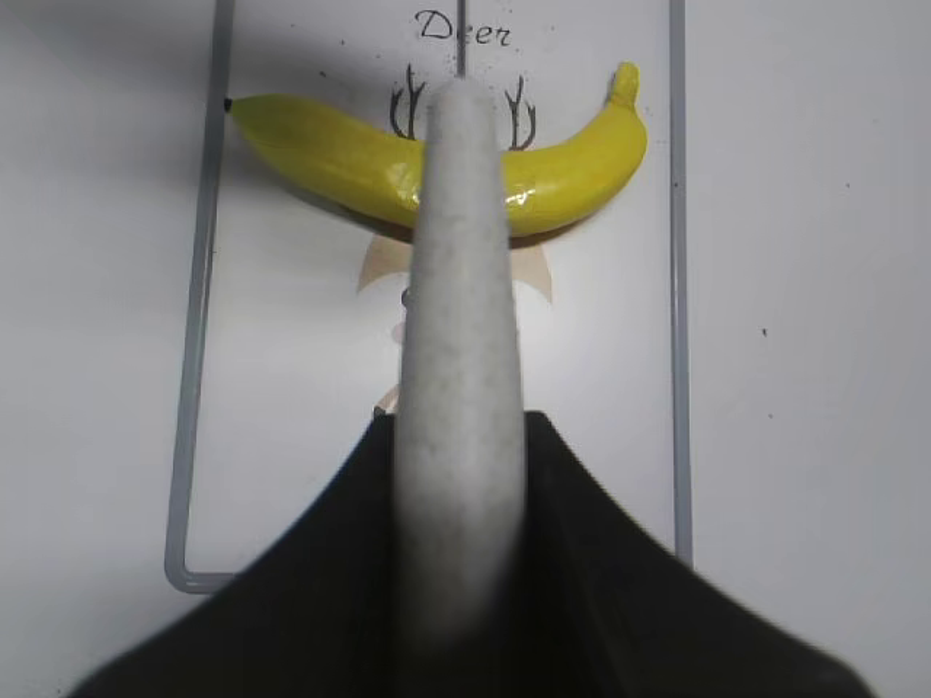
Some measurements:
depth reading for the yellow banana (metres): 0.296
